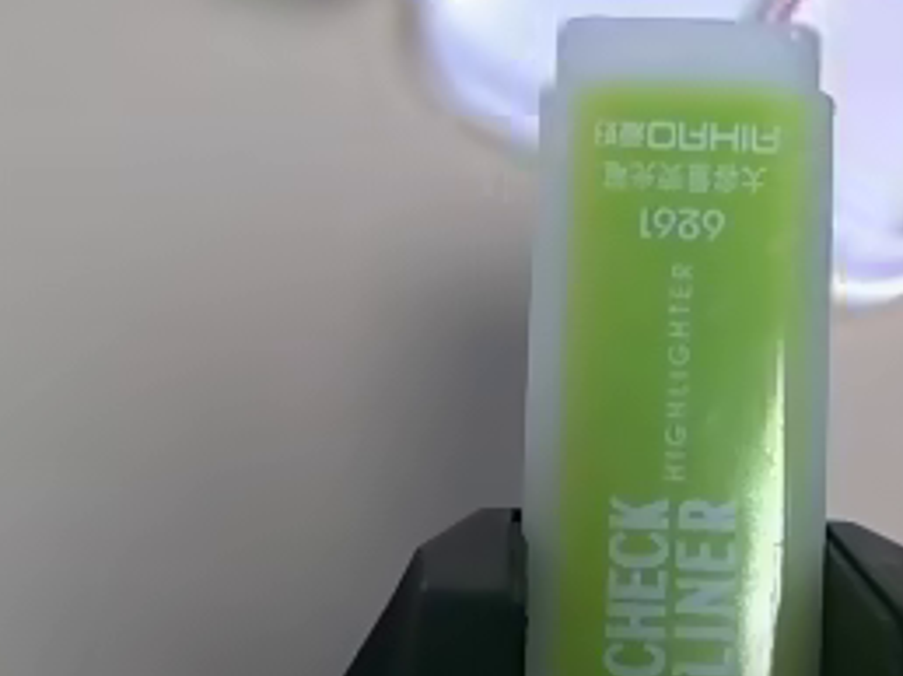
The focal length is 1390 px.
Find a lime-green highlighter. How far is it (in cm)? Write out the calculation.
Location: (680, 341)
Endpoints: (529, 558), (819, 565)
Span in pixels = sqrt((819 - 529)^2 + (565 - 558)^2) = 290 px
Actual span ≈ 2.3 cm
Distance from the camera = focal length * actual span / span in pixels = 1390 * 2.3 / 290 = 11.0 cm
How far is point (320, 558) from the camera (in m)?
0.183
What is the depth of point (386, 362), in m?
0.189
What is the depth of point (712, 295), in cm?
10.9
